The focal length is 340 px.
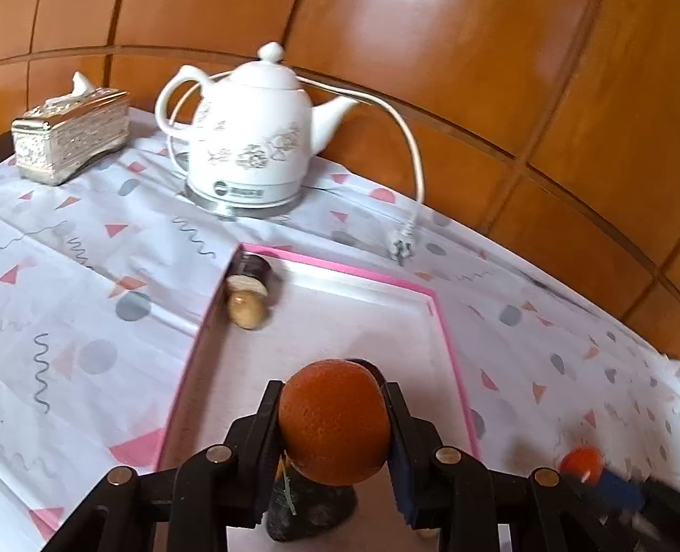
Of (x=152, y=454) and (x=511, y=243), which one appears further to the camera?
(x=511, y=243)

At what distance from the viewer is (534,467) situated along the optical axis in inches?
8.86

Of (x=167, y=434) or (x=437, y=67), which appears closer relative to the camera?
(x=167, y=434)

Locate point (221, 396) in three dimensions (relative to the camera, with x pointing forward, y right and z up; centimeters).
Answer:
(19.7, -7.7, -7.7)

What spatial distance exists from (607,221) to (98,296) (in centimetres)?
69.3

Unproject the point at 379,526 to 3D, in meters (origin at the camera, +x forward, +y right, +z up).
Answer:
(0.158, 0.025, -0.148)

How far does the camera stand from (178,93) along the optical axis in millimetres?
470

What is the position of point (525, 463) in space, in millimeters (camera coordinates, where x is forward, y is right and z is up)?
(226, 165, -160)

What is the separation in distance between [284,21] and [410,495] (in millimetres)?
548

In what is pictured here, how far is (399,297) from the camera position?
30.2 centimetres

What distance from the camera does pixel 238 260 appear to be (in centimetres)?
27.8

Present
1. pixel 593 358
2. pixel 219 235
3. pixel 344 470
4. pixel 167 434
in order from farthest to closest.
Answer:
1. pixel 593 358
2. pixel 219 235
3. pixel 167 434
4. pixel 344 470

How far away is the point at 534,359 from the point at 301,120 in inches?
15.27

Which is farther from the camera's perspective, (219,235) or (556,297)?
(556,297)

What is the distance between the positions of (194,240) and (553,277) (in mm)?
561

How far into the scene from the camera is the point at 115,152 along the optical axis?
416 millimetres

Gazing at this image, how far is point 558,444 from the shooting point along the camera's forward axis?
0.839 feet

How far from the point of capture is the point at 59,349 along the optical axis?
0.176 metres

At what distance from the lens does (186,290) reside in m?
0.259

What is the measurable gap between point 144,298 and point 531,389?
0.388 meters

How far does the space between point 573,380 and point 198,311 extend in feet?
1.482

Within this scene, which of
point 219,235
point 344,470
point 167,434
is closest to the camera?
point 344,470

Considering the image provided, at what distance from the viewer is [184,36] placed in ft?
1.362
